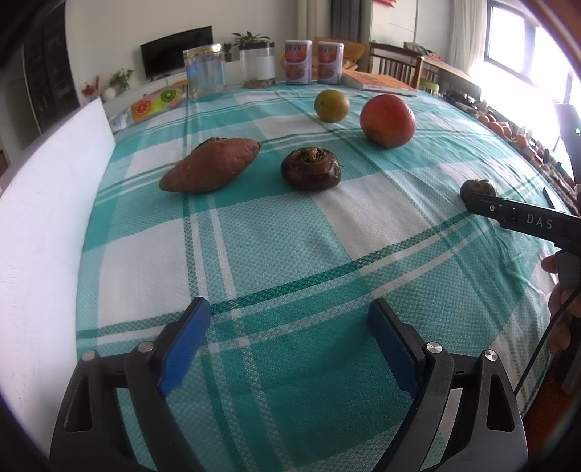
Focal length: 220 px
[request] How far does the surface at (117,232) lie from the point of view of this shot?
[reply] About 15.2 cm
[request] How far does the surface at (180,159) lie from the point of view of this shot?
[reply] About 22.0 cm
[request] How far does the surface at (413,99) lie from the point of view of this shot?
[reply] About 44.9 cm
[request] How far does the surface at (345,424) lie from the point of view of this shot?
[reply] About 7.6 cm
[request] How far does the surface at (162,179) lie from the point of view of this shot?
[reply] About 16.4 cm
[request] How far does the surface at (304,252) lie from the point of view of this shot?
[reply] About 14.1 cm
